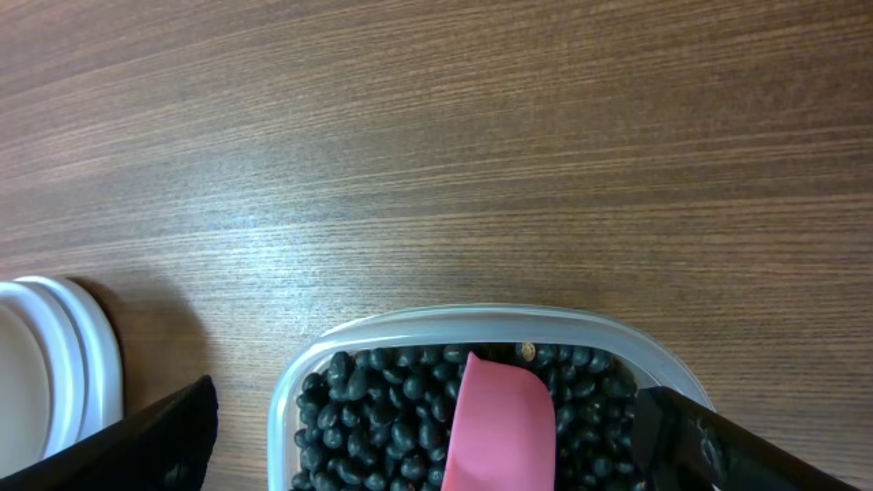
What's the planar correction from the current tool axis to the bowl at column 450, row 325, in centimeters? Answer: right 0.6 / down 2.1
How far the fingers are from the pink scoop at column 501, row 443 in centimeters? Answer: 6.0
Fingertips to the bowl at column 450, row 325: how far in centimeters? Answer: 6.5
